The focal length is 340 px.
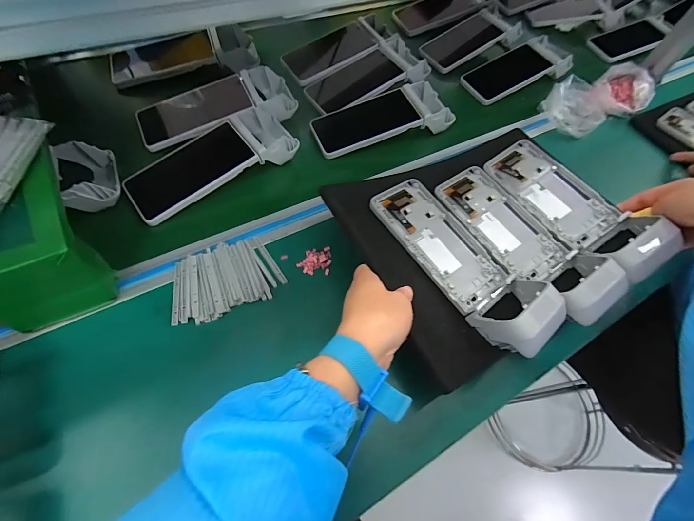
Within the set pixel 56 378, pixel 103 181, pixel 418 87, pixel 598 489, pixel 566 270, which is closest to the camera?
pixel 56 378

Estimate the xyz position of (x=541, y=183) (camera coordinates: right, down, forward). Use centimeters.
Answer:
(26.0, -10.2, 44.7)

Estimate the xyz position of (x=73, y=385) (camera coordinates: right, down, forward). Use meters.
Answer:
(-0.269, 0.123, 0.332)

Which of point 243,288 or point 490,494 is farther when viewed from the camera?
point 490,494

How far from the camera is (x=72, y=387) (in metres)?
0.331

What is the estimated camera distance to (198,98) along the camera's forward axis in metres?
0.739

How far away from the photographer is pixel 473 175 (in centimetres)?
44.6

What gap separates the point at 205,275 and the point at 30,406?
0.627 feet

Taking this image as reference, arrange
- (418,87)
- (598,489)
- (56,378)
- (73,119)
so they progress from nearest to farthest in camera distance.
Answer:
(56,378), (418,87), (73,119), (598,489)

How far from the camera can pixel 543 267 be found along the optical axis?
0.391 m

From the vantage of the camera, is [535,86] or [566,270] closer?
[566,270]

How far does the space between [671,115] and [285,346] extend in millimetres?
840

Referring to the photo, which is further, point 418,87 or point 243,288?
point 418,87

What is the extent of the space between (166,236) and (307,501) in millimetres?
375

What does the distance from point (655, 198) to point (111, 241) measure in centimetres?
66.3

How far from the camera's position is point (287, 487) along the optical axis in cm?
18.2

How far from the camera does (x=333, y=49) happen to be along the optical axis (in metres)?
0.785

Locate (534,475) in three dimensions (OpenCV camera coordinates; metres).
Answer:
(0.563, 0.645, 0.991)

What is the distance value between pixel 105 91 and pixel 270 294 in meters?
0.607

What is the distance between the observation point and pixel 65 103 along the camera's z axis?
2.084 feet

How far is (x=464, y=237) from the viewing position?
0.393 metres

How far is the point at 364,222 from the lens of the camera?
362 mm

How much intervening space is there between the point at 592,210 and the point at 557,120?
25.4 centimetres
